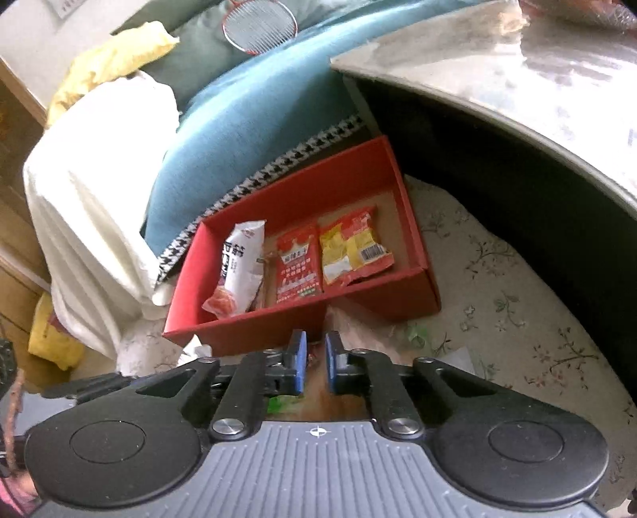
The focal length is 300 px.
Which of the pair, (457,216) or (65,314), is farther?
(65,314)

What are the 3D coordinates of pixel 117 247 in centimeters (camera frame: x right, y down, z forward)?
(-30.6, -3.3, 37.9)

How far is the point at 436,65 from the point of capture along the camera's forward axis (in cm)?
19.7

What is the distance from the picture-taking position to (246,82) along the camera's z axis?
1.540 ft

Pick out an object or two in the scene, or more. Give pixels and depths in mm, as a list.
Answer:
- floral mat (497,287): 222 mm
- white blanket (92,191): 320 mm
- low table (497,80): 149 mm

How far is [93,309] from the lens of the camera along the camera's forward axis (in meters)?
0.45

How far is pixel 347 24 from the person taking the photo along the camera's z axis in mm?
446

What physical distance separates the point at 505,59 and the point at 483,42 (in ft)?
0.20

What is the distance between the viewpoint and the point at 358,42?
0.33 meters

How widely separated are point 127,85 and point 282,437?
75.0cm

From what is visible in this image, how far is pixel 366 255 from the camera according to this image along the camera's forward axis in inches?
11.23

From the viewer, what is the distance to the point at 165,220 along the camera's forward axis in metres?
0.39

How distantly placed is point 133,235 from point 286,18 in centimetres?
75.0

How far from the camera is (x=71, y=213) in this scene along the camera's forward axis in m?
0.31

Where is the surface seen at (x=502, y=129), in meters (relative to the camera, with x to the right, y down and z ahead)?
(0.106, -0.080, 0.133)

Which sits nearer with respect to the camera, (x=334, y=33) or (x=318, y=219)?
(x=318, y=219)

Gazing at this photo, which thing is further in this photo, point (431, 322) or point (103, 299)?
point (103, 299)

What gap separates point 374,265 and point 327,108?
0.774 feet
